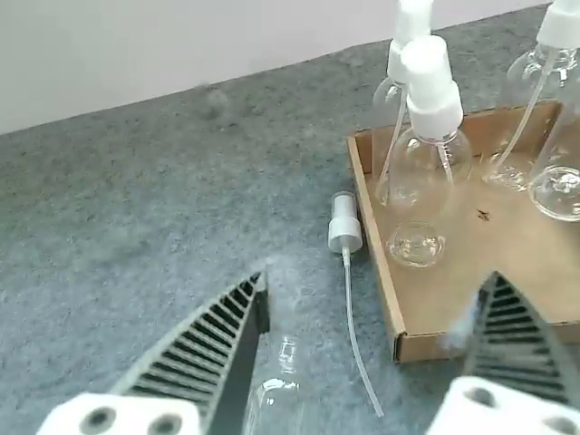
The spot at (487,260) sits 26 cm from the camera.
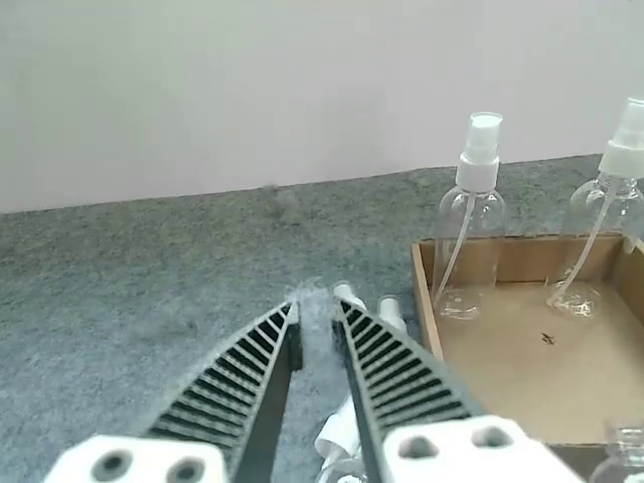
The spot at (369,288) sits 35 cm from the camera.
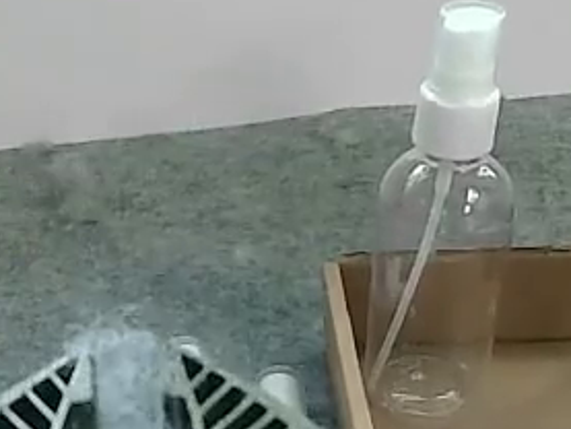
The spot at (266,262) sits 40 cm from the camera.
